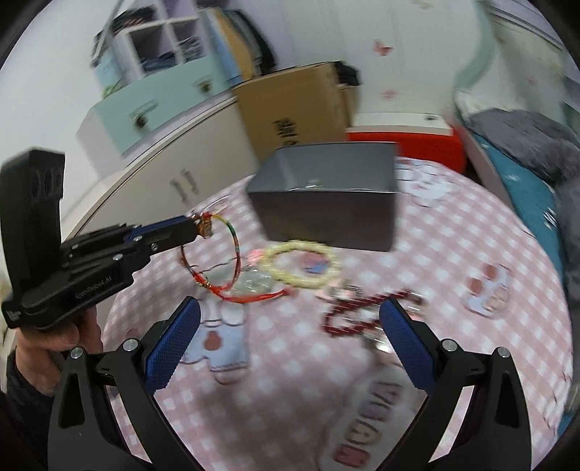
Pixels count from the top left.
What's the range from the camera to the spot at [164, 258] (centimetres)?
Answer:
around 28 centimetres
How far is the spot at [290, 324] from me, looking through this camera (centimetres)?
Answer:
around 17 centimetres
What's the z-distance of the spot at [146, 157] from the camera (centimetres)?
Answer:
around 63 centimetres
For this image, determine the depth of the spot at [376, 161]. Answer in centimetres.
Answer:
around 23 centimetres
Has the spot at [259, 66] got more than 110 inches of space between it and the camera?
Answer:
no
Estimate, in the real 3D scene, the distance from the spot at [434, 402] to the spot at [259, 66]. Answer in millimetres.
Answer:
around 1568 millimetres
